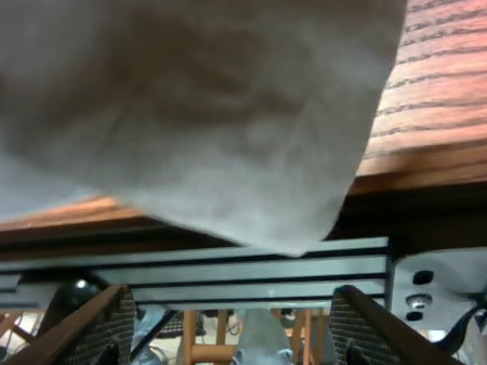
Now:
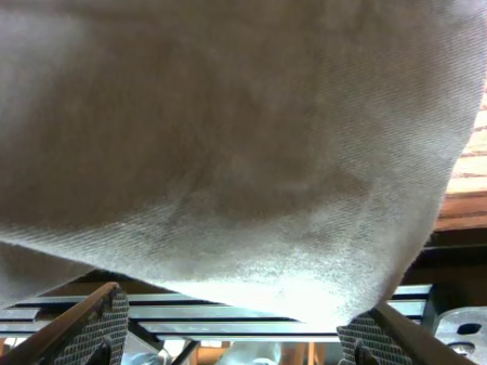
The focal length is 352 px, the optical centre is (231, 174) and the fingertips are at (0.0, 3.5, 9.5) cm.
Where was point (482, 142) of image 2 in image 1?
[426, 92]
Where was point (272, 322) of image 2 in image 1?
[243, 285]
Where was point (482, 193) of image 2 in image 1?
[433, 147]
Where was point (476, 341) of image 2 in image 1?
[432, 293]
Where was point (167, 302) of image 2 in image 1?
[142, 263]
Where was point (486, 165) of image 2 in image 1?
[433, 117]
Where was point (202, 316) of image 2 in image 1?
[177, 280]
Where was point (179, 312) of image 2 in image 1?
[155, 276]
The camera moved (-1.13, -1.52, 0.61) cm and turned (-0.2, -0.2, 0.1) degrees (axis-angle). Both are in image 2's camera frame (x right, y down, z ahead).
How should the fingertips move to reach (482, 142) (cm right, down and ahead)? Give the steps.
Match in image 1: (426, 92)
Lens distortion: small
Corrected for the turn = (426, 92) rotated by (0.2, 0.2, -0.1) degrees = (428, 90)
Disparity in x = 428 - 482 = -54 px
Pixels from centre = 428 - 231 = 197 px
Depth = (focal length × move right - pixels from centre × move ahead) / disparity = (352 × (-1.13) - 197 × 0.61) / (-54) = (-397.76 - 120.17) / (-54) = -517.93 / (-54) = 9.6 cm
Right of the camera = (x - centre x) × depth / focal length = (482 - 231) × 9.6 / 352 = 6.8 cm
Down from the camera = (y - centre y) × depth / focal length = (142 - 174) × 9.6 / 352 = -0.9 cm
From the fingertips = (right, down, depth) - fingertips = (6.8, -0.9, 9.6) - (0.0, 3.5, 9.5) = (6.8, -4.4, 0.1) cm
Between the fingers? no
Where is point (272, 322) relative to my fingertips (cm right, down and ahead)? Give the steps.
Match in image 1: (243, 285)
Lens distortion: small
Corrected for the turn = (243, 285) rotated by (0.2, 0.2, -0.1) degrees = (244, 284)
Disparity in y = 284 - 322 = -38 px
Pixels from centre = 284 - 174 = 110 px
Depth = (focal length × move down - pixels from centre × move ahead) / disparity = (352 × (-1.52) - 110 × 0.61) / (-38) = (-535.04 - 67.1) / (-38) = -602.14 / (-38) = 15.8 cm
Right of the camera = (x - centre x) × depth / focal length = (272 - 231) × 15.8 / 352 = 1.8 cm
Down from the camera = (y - centre y) × depth / focal length = (322 - 174) × 15.8 / 352 = 6.6 cm
From the fingertips = (right, down, depth) - fingertips = (1.8, 6.6, 15.8) - (0.0, 3.5, 9.5) = (1.8, 3.1, 6.3) cm
Between the fingers? no
